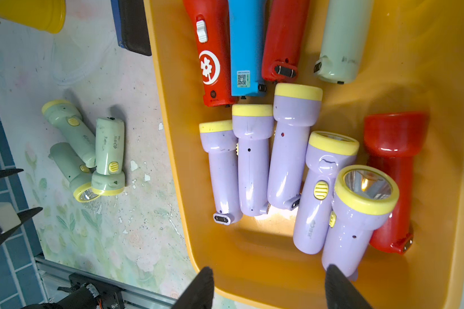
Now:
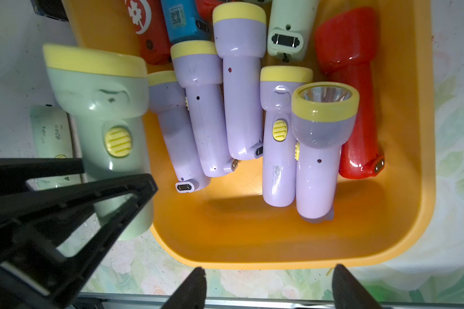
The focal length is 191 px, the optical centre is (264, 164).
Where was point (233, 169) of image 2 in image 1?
[267, 211]
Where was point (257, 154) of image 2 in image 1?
[293, 206]
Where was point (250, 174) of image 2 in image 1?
[283, 216]
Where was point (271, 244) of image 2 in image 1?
[294, 291]
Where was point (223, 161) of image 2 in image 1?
[260, 204]
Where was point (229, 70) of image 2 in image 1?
[282, 134]
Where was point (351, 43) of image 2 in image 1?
[399, 140]
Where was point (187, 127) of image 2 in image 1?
[233, 168]
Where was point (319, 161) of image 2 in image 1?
[353, 236]
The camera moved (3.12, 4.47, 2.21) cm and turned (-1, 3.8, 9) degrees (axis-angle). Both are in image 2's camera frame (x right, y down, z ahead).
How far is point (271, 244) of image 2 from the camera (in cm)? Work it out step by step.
Same point in image 1: (294, 291)
Lens distortion: small, but non-square pixels can throw off triangulation
Depth by eye ≈ 18.8 cm
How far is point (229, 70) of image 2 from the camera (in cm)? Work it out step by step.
Same point in image 1: (282, 134)
Lens distortion: small, but non-square pixels can throw off triangulation
Depth by eye ≈ 16.6 cm
